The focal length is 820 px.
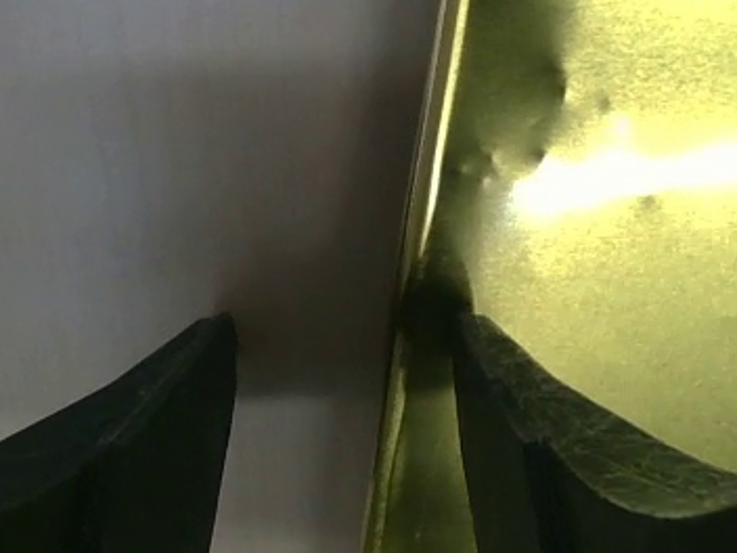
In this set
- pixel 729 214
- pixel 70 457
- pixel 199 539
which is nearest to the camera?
pixel 70 457

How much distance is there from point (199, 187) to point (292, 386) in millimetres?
42

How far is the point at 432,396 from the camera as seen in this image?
0.158 meters

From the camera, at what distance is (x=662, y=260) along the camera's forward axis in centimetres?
14.8

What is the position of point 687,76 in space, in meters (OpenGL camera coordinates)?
(0.053, 0.033, -0.134)

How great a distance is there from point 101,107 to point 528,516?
0.307 ft

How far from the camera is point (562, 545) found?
0.224 ft

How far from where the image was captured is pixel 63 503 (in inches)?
2.77

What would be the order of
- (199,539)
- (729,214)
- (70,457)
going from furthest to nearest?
(729,214), (199,539), (70,457)

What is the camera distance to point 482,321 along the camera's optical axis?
0.449 ft

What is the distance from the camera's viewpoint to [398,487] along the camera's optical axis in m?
0.167

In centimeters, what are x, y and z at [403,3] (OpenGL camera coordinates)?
(0.5, 4.3, -12.8)

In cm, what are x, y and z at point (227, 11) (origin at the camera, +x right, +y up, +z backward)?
(-2.2, 4.2, -12.7)

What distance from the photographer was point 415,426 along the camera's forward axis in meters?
0.161

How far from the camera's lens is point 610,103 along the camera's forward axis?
135mm

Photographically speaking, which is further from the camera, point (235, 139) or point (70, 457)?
point (235, 139)

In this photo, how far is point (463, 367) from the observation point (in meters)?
0.132

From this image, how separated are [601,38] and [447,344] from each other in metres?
0.061

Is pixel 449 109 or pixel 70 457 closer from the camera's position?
pixel 70 457

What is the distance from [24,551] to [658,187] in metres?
0.116

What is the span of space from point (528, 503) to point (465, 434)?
52mm

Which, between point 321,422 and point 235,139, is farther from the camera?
point 321,422

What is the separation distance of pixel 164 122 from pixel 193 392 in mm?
46
